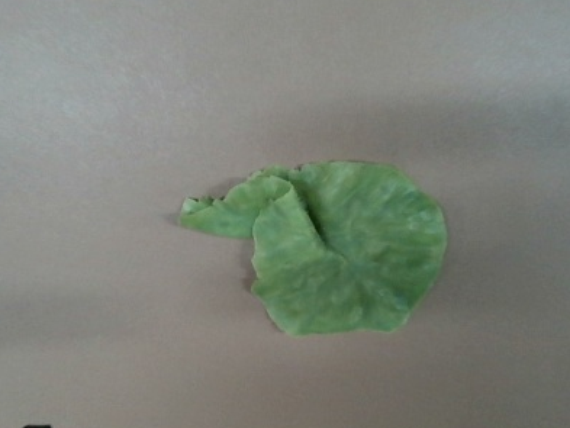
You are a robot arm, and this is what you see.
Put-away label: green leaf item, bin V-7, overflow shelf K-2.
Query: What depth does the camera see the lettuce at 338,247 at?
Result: 323 mm
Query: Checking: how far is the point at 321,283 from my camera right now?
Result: 325 mm
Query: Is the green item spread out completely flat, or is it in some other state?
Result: Partly folded over
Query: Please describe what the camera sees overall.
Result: A single green, leaf-shaped item that looks like lettuce lies on a plain greyish-brown surface. One side of it is folded and narrows to a strip on the left. A small dark shape just shows at the bottom left corner.
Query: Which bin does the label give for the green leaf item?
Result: Bin V-7
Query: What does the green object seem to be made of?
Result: It looks like thin, leafy material, either a real lettuce leaf or an imitation of one.
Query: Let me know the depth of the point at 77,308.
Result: 327 mm
